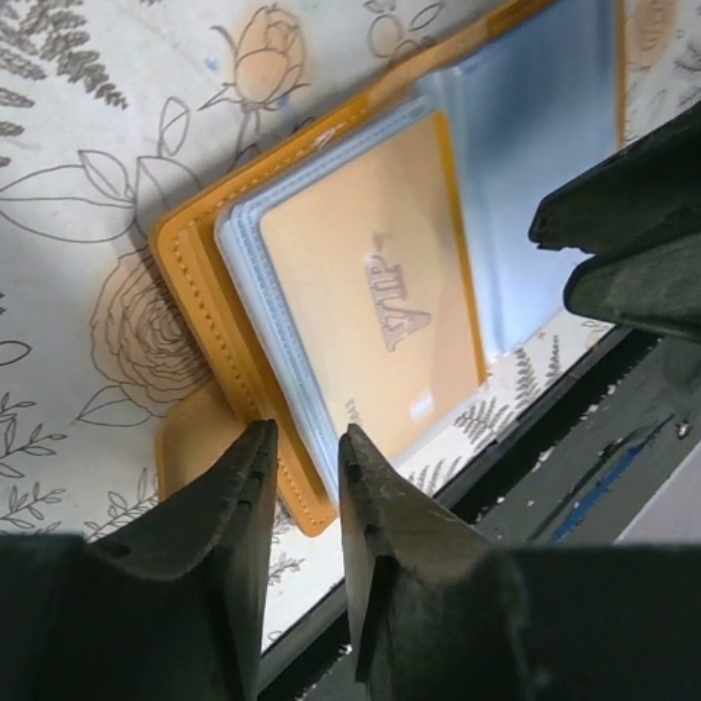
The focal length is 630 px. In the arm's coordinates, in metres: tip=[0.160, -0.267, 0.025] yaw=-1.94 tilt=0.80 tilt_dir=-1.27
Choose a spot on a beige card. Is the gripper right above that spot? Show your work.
Beige card: pixel (364, 241)
Where the gripper would land: (296, 431)
Gap right in the picture ≈ 0.019 m
Gap up in the picture ≈ 0.044 m
Picture right, in the arm's axes = (cos(yaw), sin(yaw)) = (cos(-1.94), sin(-1.94)) = (-0.361, -0.933)
Picture up, in the arm's axes = (-sin(yaw), cos(yaw)) = (0.933, -0.361)
Move = gap right × picture right + gap up × picture up = 0.019 × (-0.361, -0.933) + 0.044 × (0.933, -0.361) = (0.034, -0.034) m
New position = tip + move = (0.160, -0.267) + (0.034, -0.034) = (0.194, -0.301) m
Distance to move = √(0.034² + (-0.034)²) = 0.048 m
Lined up (within 0.02 m)? 0.048 ≥ 0.02, so no
